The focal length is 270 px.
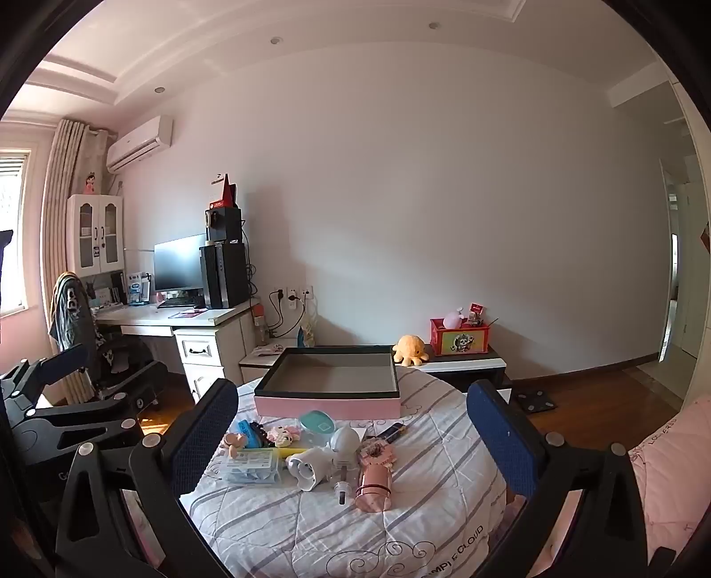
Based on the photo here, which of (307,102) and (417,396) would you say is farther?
(307,102)

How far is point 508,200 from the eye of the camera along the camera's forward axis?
1.42 metres

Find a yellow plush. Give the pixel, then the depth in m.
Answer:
(411, 348), 1.363 m

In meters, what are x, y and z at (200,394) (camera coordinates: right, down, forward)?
(-0.836, 0.499, 1.308)

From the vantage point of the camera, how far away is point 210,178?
5.249 feet

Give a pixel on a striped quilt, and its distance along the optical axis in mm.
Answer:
(337, 524), 244 mm

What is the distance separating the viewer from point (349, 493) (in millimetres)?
290

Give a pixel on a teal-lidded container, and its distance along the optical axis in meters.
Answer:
(317, 422), 0.422 meters

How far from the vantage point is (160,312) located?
1440 millimetres

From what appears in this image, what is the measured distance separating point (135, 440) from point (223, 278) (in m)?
1.43

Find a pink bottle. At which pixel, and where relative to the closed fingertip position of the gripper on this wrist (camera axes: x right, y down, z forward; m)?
(375, 481), offset (0.030, 0.179, 0.154)

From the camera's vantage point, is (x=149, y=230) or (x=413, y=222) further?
(x=149, y=230)

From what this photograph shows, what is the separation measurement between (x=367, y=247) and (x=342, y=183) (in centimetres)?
41.9

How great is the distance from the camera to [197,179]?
1.61 meters

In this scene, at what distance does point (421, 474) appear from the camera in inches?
12.57

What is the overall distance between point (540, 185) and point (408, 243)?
1.03 m

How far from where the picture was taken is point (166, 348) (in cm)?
194.0

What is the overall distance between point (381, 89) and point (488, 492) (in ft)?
6.50

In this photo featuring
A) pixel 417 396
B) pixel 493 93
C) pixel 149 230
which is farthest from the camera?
pixel 149 230

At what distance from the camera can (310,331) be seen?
5.272 ft

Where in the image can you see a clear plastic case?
(251, 465)

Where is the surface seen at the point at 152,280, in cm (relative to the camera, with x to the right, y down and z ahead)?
(-160.3, -19.7, 179.3)
